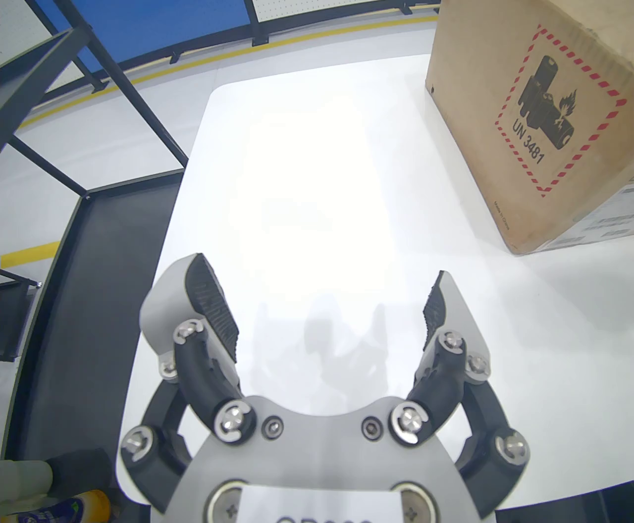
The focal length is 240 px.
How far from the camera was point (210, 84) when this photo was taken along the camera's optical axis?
1.558m

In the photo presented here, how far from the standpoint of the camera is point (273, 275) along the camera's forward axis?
0.252m

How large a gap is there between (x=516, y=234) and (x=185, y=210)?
1.238ft

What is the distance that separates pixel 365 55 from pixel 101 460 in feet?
7.008

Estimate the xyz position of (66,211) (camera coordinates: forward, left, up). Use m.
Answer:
(1.107, 1.296, 0.253)

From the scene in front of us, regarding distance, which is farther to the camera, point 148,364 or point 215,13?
point 215,13

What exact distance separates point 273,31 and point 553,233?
7.982 feet

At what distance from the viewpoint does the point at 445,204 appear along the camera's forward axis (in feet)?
0.860

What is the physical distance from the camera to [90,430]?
0.387 meters

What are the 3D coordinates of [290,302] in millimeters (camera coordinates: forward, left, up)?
(237, 32, -41)

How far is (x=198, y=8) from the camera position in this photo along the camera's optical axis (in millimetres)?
1509

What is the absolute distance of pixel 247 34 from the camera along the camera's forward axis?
1.721 m

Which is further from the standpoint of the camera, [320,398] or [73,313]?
[73,313]

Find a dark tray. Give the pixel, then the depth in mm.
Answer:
(74, 296), 524 mm

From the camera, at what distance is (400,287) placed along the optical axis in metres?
0.230

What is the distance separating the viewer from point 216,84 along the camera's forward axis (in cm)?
154.5

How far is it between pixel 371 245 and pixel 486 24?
0.228 meters

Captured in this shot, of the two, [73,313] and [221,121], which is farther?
[73,313]
